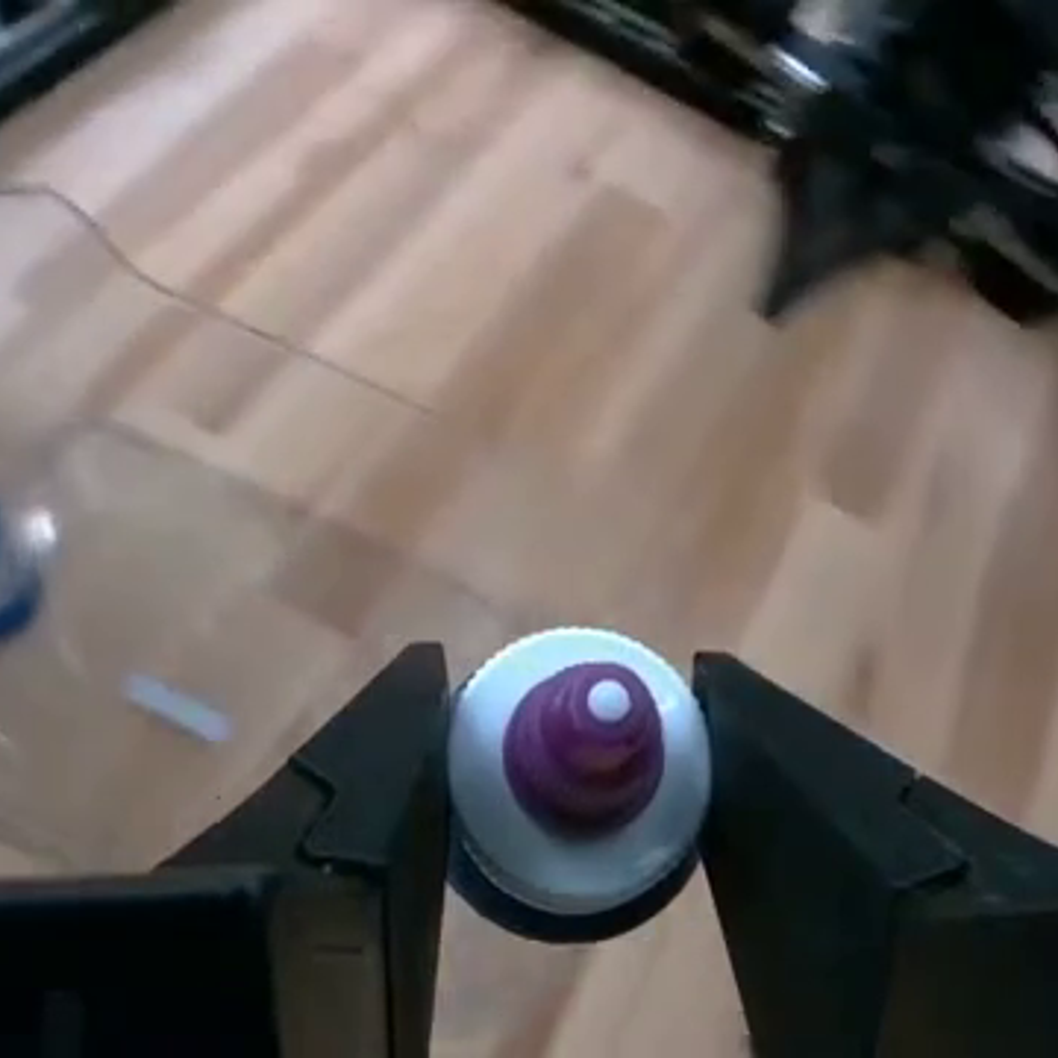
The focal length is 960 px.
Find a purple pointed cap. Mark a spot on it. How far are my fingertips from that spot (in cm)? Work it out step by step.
Where the fingertips would meet: at (598, 704), depth ≈ 11.0 cm
Purple pointed cap: at (583, 739), depth ≈ 8.2 cm
Forward = object depth - fingertip depth = 8.2 - 11.0 = -2.8 cm
Right of the fingertips ≈ -0.4 cm
Down from the fingertips ≈ -0.2 cm
Distance = √(forward² + right² + down²) = √((-2.8)² + (-0.4)² + (-0.2)²) = 2.8 cm
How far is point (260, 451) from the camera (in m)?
0.390
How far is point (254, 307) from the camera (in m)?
0.423
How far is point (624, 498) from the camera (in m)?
0.412
